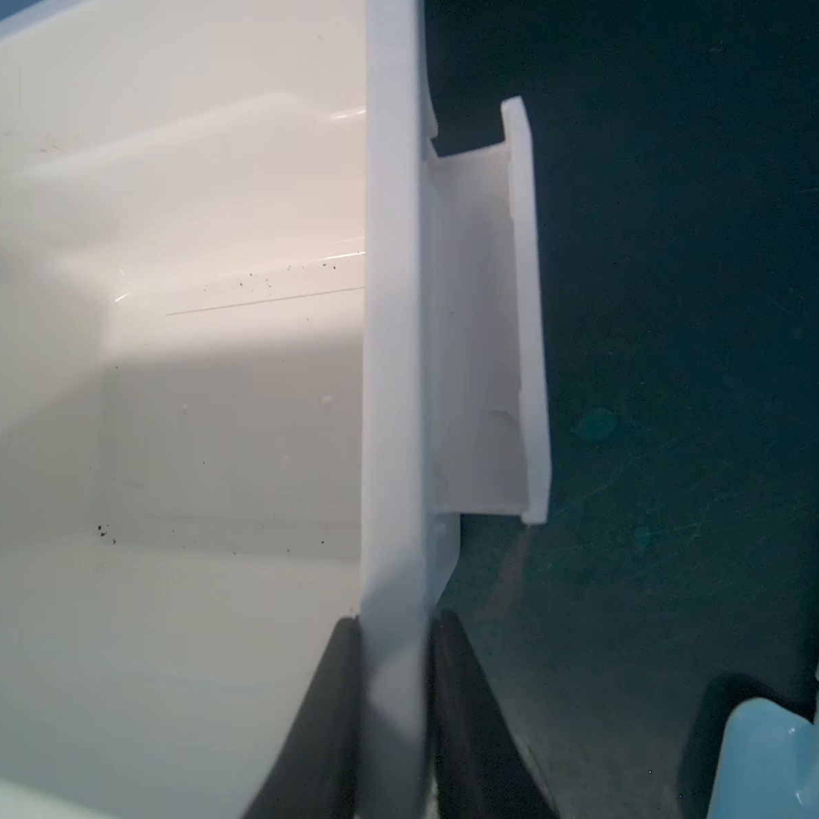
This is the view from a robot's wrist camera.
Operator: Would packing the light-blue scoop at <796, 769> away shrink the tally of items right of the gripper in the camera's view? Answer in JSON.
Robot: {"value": "yes"}
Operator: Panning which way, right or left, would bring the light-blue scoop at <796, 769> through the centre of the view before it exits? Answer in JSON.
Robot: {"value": "right"}
